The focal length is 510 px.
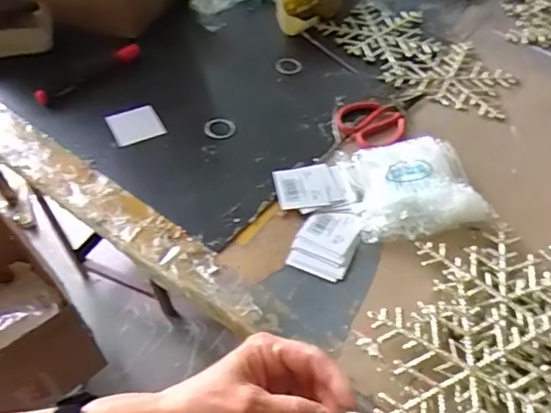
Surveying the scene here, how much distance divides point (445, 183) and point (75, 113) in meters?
0.438

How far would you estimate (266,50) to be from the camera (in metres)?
0.772

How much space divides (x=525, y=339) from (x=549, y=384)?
41 millimetres

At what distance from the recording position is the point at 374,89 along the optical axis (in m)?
0.657

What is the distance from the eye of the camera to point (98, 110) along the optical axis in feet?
2.066

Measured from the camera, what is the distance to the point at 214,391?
31.4 cm

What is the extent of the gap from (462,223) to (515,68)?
334 millimetres

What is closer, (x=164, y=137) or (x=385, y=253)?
(x=385, y=253)

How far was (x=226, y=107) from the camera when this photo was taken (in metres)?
0.641

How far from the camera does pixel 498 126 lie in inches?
24.70

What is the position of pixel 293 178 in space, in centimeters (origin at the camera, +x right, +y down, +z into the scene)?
(2.1, -3.0, 55.5)

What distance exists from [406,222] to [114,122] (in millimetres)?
357

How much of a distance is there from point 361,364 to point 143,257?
23.1 cm

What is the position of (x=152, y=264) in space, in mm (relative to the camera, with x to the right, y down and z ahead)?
(-117, 57, 497)

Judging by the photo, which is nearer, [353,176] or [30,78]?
[353,176]

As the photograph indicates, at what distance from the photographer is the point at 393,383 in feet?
1.315

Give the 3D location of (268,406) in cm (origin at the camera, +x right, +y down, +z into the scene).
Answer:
(-0.5, 12.4, 30.6)

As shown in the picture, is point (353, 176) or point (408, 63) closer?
point (353, 176)

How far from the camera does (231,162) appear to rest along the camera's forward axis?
1.888ft

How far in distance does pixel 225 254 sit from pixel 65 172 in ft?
0.682

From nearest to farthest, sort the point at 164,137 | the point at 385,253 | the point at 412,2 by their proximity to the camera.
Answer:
1. the point at 385,253
2. the point at 164,137
3. the point at 412,2

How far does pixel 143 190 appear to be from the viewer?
55.3 centimetres

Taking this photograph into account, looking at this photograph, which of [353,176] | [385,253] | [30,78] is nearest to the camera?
[385,253]
